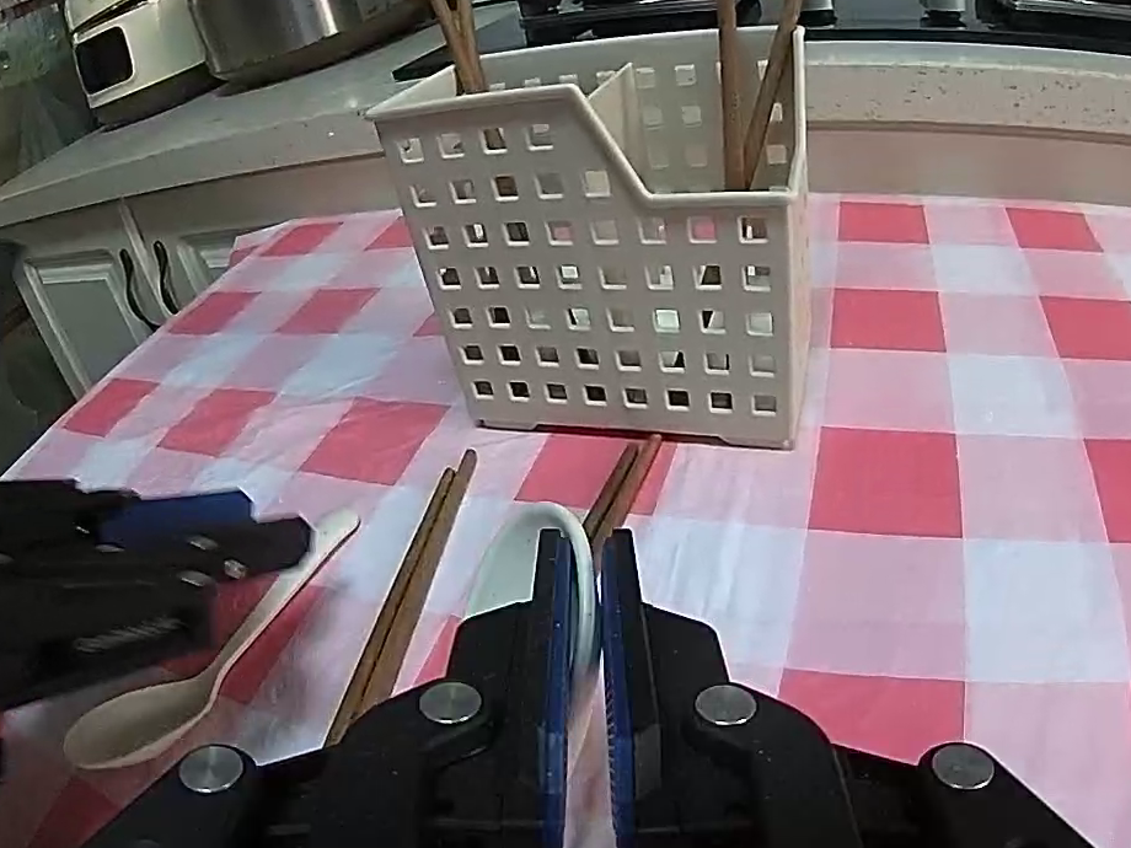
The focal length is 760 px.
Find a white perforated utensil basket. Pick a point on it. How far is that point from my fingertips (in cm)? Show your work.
Where the fingertips would meet: pixel (585, 582), depth ≈ 12.9 cm
White perforated utensil basket: pixel (598, 277), depth ≈ 27.1 cm
Forward = object depth - fingertip depth = 27.1 - 12.9 = 14.2 cm
Right of the fingertips ≈ 0.6 cm
Down from the fingertips ≈ -7.1 cm
Total distance = √(forward² + right² + down²) = √(14.2² + 0.6² + (-7.1)²) = 15.9 cm
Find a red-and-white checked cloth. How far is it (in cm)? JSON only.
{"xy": [1110, 504], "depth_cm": 22.8}
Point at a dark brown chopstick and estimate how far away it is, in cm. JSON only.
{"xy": [768, 94], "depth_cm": 26.8}
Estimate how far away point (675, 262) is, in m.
0.256
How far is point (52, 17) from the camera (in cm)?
111.3
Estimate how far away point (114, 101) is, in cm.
90.3
